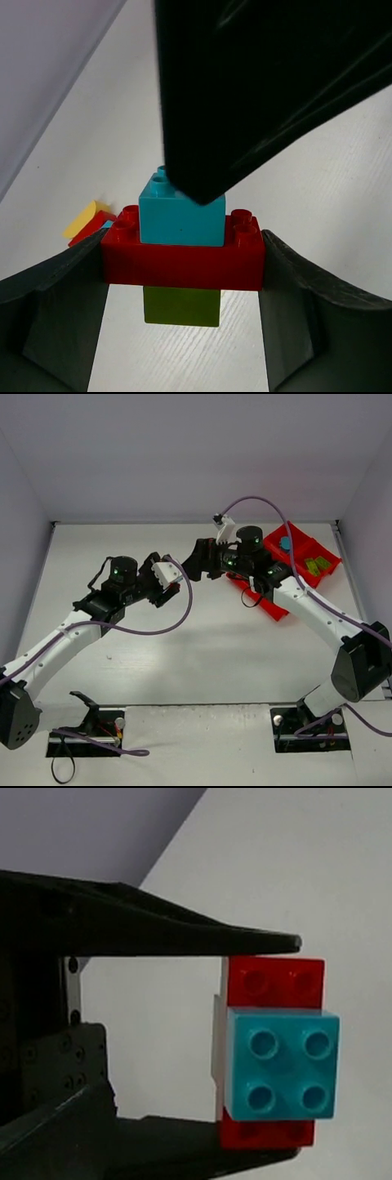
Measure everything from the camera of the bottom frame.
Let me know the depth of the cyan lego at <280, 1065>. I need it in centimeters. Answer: 17.2 centimeters
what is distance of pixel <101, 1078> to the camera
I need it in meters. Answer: 0.232 meters
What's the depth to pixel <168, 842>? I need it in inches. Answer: 29.5 inches
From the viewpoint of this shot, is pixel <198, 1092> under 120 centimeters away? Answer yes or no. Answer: Yes
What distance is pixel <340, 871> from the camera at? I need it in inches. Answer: 19.4 inches
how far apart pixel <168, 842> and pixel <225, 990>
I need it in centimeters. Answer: 58.5 centimeters
